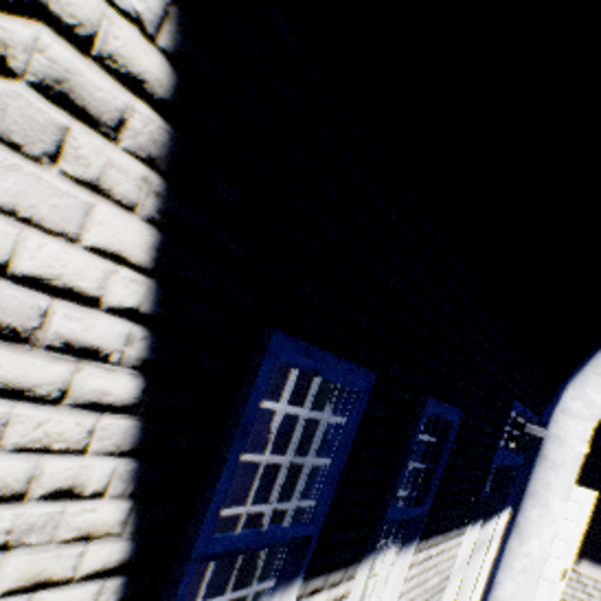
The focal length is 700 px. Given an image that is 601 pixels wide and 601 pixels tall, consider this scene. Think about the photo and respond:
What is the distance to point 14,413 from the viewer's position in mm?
1642

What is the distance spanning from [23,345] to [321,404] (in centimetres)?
188

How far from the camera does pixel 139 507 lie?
209cm

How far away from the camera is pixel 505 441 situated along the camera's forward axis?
24.6 ft

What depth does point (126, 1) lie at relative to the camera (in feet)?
5.31

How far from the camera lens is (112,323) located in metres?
1.82

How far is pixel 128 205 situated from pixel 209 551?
1246 millimetres

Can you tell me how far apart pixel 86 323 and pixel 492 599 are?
3.63ft

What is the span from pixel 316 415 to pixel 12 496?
1.78 metres

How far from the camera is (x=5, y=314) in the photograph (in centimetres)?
156

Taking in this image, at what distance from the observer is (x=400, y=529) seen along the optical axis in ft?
16.3

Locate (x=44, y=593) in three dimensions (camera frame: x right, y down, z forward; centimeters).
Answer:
(-62, 75, 186)

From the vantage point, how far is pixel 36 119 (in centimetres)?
151

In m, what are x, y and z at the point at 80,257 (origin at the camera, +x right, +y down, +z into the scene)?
(-0.45, -0.08, 1.69)

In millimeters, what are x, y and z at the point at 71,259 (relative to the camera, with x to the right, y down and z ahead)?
(-465, -70, 1667)

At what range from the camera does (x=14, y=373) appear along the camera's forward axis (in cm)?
162
